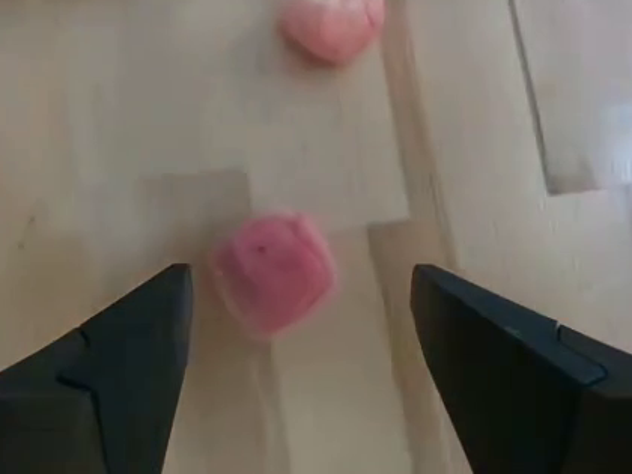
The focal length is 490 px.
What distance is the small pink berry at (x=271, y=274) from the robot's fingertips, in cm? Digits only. 1.1
